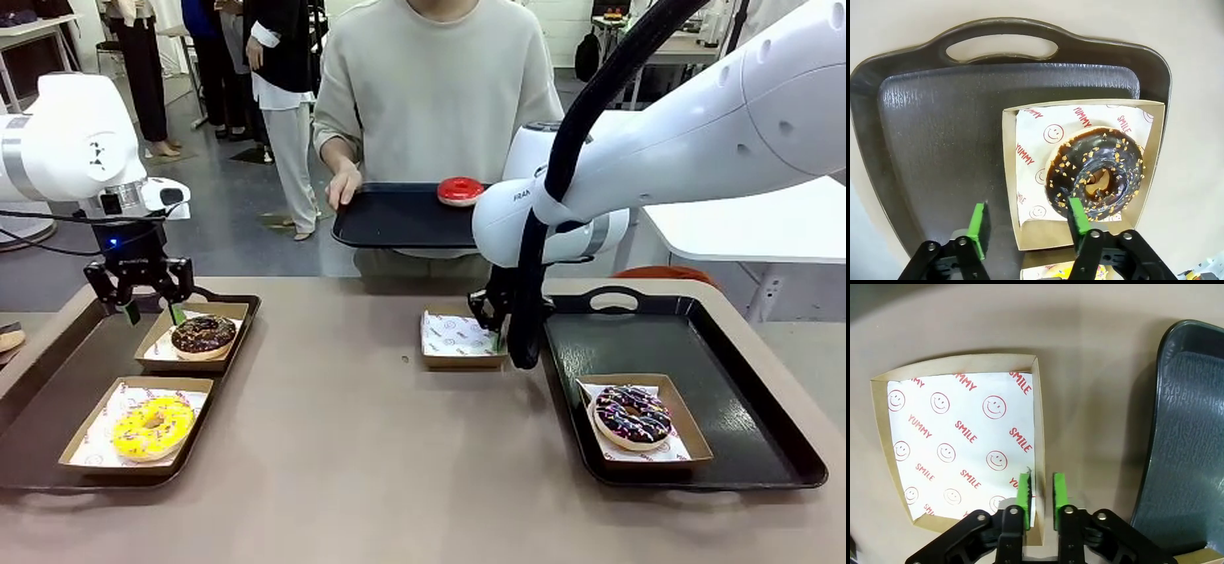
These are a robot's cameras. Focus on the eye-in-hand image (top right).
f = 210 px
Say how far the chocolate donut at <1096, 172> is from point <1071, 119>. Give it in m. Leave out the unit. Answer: 0.050
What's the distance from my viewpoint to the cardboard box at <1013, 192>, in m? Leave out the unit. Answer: 0.189
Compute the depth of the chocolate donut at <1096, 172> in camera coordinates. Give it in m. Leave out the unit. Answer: 0.172
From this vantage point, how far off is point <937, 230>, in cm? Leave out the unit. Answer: 23.2
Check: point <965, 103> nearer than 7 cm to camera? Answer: No.
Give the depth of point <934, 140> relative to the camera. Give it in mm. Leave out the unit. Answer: 186
